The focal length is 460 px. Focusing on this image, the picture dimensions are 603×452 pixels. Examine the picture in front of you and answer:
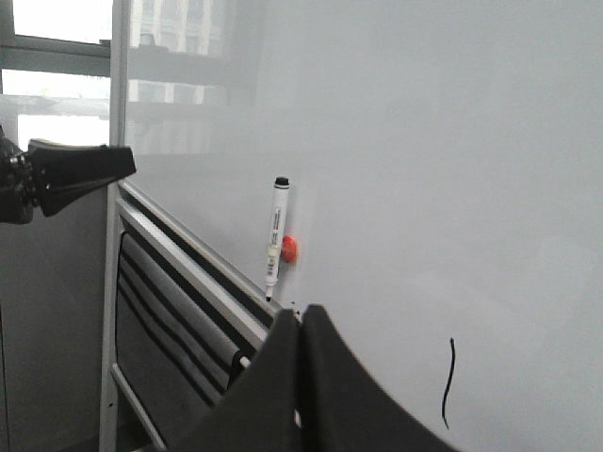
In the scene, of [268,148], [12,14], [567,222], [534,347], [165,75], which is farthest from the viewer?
[12,14]

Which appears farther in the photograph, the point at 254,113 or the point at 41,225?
the point at 41,225

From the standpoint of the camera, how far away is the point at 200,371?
2.142 feet

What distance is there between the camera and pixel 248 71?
0.500 meters

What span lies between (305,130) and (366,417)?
391mm

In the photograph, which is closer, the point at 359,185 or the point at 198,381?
the point at 359,185

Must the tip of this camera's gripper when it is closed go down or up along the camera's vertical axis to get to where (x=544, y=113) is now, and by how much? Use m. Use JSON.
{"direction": "up", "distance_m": 0.093}

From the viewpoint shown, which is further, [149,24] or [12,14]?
[12,14]

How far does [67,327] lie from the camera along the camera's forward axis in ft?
3.039

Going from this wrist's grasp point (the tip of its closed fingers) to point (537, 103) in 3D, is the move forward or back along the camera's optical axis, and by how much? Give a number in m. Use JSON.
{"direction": "forward", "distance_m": 0.164}

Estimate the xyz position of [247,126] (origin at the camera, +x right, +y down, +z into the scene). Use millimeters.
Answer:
(-64, -99, 513)

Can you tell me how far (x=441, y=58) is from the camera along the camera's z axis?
32.7 centimetres

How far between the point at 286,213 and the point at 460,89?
220 mm

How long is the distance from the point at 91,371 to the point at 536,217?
3.226ft

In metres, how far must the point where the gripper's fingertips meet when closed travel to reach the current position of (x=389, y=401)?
0.046

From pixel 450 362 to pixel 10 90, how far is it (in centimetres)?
143.6

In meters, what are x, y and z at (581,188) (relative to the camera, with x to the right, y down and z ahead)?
(0.160, -0.016, 0.269)

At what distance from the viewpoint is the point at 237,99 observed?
52.1cm

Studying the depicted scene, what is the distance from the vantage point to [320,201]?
438 mm

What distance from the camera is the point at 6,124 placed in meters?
0.897

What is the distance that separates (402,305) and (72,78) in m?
1.402

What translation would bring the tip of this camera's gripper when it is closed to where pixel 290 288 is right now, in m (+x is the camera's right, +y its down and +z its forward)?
(-0.016, 0.045, 0.371)

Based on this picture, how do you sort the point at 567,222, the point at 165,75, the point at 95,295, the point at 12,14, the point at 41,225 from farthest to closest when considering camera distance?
the point at 12,14 → the point at 95,295 → the point at 41,225 → the point at 165,75 → the point at 567,222

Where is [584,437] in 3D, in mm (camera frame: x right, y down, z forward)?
(171, 136, 284)

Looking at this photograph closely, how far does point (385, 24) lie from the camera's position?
359 millimetres

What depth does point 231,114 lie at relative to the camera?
53.4 cm

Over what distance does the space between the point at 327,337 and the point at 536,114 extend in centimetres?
24.8
